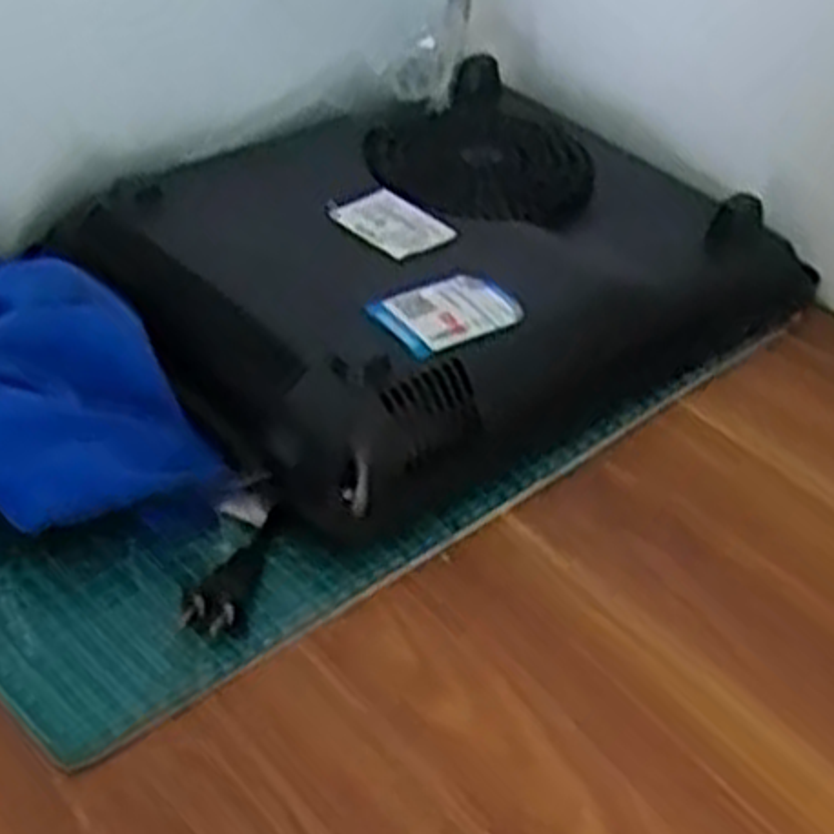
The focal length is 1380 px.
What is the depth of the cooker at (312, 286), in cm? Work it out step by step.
Edges: (241, 469), (751, 197)
Actual size ≈ 30.2 cm
Size in the image = √((751 - 241)² + (469 - 197)²) = 578 px
Depth = focal length · actual size / size in the image = 1380 · 30.2 / 578 = 72.1 cm
